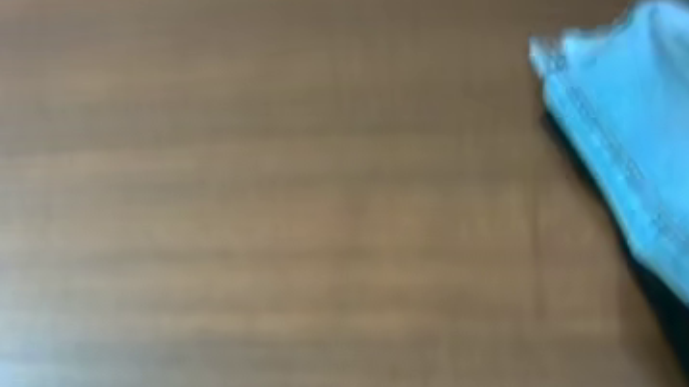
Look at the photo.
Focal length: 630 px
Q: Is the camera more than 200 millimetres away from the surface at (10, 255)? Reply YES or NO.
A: YES
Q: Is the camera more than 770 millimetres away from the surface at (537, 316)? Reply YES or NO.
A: NO
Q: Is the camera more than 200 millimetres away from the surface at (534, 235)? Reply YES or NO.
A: YES
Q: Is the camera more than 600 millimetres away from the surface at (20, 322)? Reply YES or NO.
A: NO
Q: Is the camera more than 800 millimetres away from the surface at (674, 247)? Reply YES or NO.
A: NO
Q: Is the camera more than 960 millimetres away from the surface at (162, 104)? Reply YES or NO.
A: NO
